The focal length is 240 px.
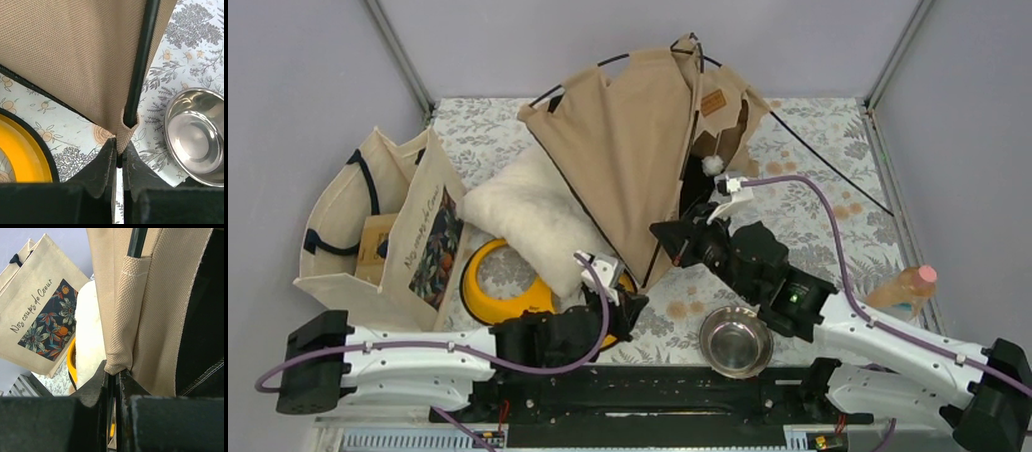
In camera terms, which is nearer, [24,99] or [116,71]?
[116,71]

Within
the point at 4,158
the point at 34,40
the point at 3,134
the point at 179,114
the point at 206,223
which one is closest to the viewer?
the point at 206,223

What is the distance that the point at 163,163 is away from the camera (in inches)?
12.48

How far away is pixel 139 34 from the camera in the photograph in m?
0.097

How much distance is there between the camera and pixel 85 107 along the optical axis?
12.7 centimetres

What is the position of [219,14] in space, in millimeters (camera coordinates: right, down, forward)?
(230, -209, 496)

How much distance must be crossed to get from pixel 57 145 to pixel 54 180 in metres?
0.042

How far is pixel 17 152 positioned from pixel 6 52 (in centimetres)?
14.3

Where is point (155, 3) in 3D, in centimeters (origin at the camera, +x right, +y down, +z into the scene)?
(1.7, -4.2, 9.0)

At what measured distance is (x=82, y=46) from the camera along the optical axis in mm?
114

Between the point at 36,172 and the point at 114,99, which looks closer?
the point at 114,99

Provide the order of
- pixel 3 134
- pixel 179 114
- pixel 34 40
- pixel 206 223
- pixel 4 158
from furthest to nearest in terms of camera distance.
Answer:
pixel 179 114 > pixel 4 158 > pixel 3 134 > pixel 34 40 > pixel 206 223

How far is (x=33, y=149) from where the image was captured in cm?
26.0

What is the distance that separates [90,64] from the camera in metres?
0.118

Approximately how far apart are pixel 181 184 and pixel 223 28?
348 mm

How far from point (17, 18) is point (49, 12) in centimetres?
1.4

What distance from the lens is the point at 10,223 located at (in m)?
0.031

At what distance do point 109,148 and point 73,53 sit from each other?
0.052 m

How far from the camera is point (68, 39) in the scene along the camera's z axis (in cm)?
11.2

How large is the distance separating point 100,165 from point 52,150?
0.195 meters

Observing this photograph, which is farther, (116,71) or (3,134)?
(3,134)

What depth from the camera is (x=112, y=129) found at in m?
0.124

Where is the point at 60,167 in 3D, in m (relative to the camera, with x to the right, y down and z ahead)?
(-0.060, 0.065, 0.277)
